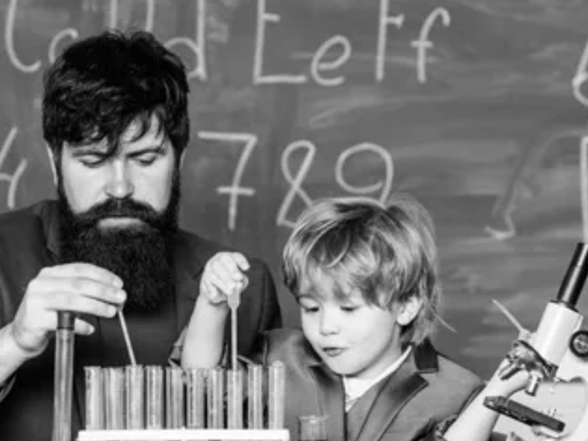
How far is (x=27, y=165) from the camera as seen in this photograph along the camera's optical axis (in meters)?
3.47

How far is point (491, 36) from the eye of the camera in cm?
347

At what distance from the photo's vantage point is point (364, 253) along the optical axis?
2677 millimetres

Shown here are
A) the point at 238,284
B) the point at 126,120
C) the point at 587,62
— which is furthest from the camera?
the point at 587,62

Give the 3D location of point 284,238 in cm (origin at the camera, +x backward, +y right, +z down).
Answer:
(-345, -2, 4)

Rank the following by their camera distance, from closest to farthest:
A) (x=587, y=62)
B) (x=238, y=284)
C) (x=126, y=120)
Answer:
(x=238, y=284)
(x=126, y=120)
(x=587, y=62)

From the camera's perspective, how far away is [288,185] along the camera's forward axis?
3447mm

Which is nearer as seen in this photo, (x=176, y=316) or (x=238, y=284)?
(x=238, y=284)

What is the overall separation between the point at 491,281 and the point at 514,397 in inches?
36.1

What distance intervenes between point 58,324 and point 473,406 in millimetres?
583

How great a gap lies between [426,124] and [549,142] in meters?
0.25

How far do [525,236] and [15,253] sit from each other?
1.05m

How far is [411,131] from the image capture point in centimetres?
345

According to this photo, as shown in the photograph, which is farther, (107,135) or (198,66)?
(198,66)

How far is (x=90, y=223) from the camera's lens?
2.87m

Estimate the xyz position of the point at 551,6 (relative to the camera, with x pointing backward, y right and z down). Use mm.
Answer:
(-3462, 525, -435)

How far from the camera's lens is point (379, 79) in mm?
3463

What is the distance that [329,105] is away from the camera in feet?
11.4

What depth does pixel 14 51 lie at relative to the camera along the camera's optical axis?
3.49 metres

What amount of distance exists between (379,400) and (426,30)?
1.09 metres

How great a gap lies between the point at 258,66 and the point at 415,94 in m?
0.33

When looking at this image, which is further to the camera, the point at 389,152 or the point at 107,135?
the point at 389,152

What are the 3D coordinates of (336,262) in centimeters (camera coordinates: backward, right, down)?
(-265, 7, 7)
